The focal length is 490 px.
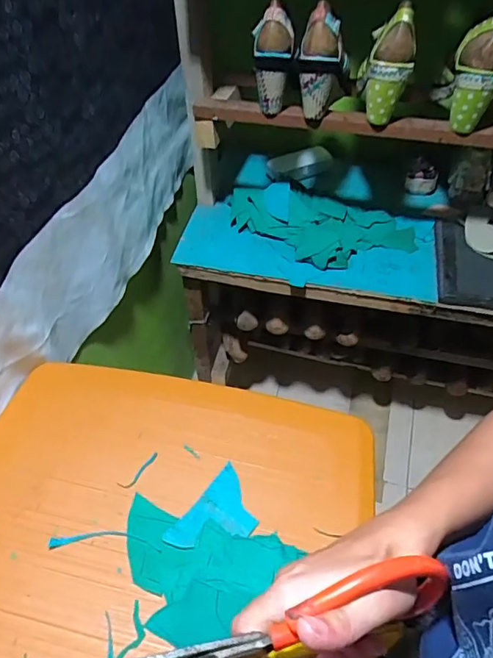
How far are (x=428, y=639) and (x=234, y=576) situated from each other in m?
0.209

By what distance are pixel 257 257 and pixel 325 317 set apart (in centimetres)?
23.7

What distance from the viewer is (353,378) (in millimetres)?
1408

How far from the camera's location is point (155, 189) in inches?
35.66

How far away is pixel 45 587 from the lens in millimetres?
485

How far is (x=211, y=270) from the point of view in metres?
0.948

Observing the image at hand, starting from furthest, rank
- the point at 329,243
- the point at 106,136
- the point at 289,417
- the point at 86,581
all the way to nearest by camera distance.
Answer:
1. the point at 329,243
2. the point at 106,136
3. the point at 289,417
4. the point at 86,581

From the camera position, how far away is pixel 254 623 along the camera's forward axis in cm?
26.8

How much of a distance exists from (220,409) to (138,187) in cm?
42.9

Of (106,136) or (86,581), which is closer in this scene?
(86,581)

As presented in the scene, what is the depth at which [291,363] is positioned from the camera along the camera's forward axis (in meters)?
1.369

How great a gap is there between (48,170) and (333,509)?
20.41 inches

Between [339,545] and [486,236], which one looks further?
[486,236]

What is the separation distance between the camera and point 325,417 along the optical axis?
621mm

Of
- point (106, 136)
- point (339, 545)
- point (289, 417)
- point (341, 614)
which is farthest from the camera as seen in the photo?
point (106, 136)

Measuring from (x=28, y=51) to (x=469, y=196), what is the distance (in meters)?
0.955

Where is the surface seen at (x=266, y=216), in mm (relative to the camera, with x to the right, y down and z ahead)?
(39, -223, 984)

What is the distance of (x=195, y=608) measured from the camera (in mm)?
449

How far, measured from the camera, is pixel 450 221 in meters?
1.050

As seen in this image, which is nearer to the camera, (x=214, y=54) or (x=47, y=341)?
(x=47, y=341)

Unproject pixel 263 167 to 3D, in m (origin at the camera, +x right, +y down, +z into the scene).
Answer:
(0.037, -0.359, 1.106)

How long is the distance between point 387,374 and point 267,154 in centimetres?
60.5

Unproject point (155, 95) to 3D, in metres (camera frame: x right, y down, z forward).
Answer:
(-0.152, -0.387, 0.829)
